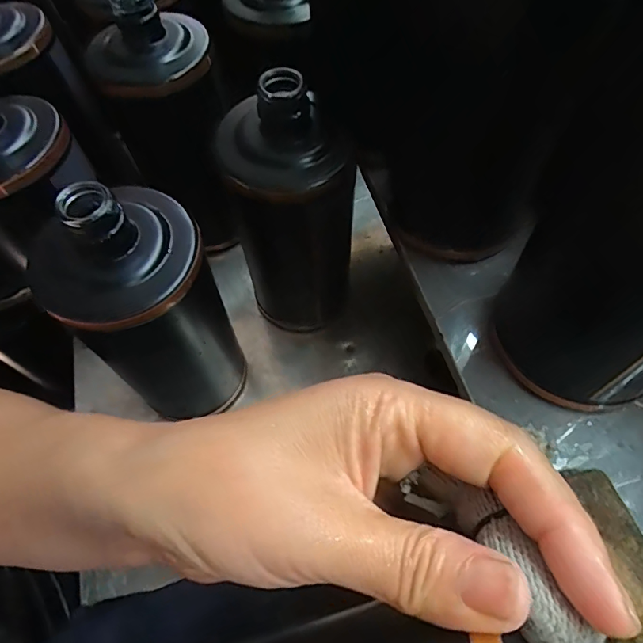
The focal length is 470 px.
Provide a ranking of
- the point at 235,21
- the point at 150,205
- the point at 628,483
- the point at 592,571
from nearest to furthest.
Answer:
the point at 592,571
the point at 628,483
the point at 150,205
the point at 235,21

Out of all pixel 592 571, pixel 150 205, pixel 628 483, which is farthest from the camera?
pixel 150 205

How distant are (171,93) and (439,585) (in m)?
0.308

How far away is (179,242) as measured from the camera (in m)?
0.233

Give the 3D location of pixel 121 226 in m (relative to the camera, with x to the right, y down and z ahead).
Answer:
(-0.092, -0.044, 0.215)

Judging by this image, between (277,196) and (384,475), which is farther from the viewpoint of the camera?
(277,196)

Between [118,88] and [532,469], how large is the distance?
31.8 centimetres

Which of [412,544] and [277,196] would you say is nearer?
[412,544]

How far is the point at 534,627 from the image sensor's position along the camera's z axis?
0.108 meters

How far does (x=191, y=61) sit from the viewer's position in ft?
0.979

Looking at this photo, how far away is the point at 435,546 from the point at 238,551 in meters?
0.051

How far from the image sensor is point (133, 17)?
28.6 centimetres

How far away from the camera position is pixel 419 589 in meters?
0.116

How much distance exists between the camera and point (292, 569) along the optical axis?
0.119 meters

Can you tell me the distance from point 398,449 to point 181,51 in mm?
289

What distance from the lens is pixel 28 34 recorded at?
31.4 cm

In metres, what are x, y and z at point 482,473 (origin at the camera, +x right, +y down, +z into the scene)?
(0.043, 0.041, 0.125)

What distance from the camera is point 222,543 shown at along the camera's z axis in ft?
0.397

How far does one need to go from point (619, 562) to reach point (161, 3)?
40.8cm

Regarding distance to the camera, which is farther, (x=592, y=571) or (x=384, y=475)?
(x=384, y=475)

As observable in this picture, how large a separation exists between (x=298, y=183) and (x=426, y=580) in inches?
7.91

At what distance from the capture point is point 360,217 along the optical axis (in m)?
0.451

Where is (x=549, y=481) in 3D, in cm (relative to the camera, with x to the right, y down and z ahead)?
(5.6, 3.9, 11.5)
